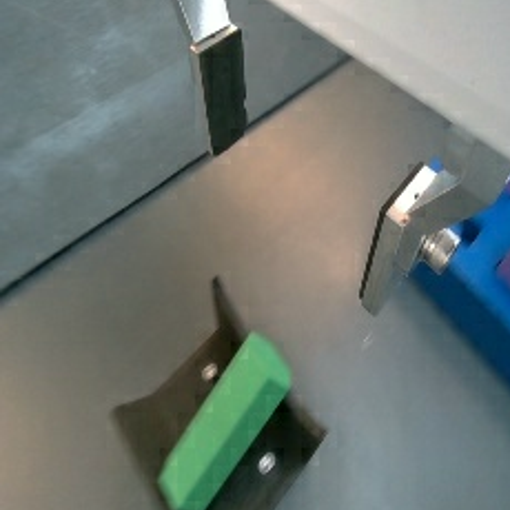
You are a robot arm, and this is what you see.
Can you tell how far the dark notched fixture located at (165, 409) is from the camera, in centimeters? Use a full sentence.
The range from the camera to the dark notched fixture located at (165, 409) is 29.1 cm.
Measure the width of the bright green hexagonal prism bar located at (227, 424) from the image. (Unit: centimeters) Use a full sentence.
The true width of the bright green hexagonal prism bar located at (227, 424) is 3.8 cm.
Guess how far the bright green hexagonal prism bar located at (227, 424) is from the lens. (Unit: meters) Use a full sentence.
The bright green hexagonal prism bar located at (227, 424) appears at a camera distance of 0.227 m.
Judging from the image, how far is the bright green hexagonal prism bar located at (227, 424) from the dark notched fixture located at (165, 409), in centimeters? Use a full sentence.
Measured in 3D, the distance from the bright green hexagonal prism bar located at (227, 424) to the dark notched fixture located at (165, 409) is 8.9 cm.
